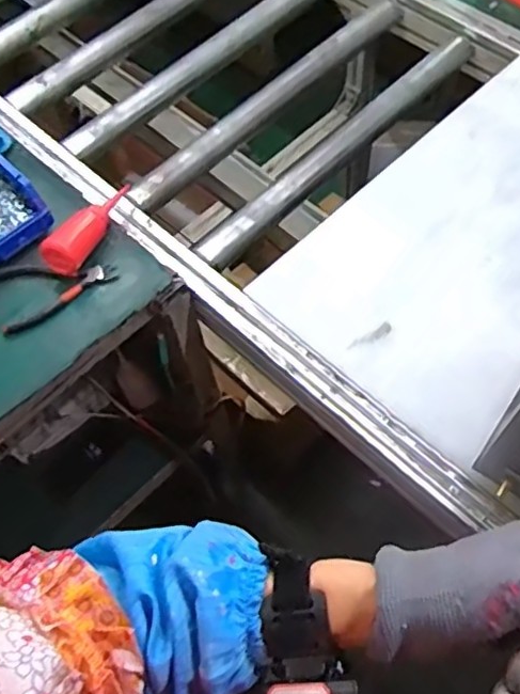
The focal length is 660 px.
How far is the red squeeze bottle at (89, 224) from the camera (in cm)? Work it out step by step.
Endpoints: (127, 184), (61, 275)
Real span ≈ 14.7 cm
Span in pixels = √((127 − 61)² + (275 − 184)²) = 112 px
Depth = focal length × real span / span in pixels = 660 × 14.7 / 112 = 86.6 cm
